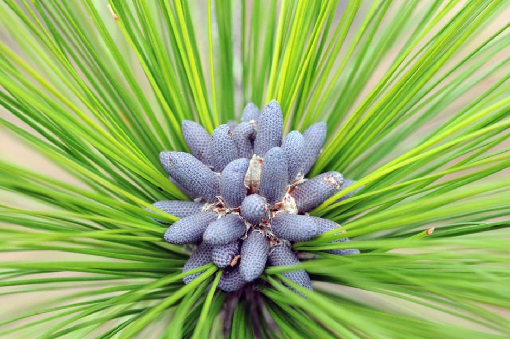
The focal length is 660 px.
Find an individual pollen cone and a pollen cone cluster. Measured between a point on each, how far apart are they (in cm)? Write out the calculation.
Individual pollen cone: pixel (191, 174), depth ≈ 20.3 cm
Pollen cone cluster: pixel (249, 195), depth ≈ 20.7 cm
Gap in the image plane ≈ 1.9 cm
Depth gap = 20.7 - 20.3 = 0.4 cm
Straight-line distance = sqrt(gap in the image plane^2 + depth gap^2) = sqrt(1.9^2 + 0.4^2) = 1.9 cm
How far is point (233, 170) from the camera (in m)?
0.194
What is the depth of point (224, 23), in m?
0.241
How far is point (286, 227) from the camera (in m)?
0.194
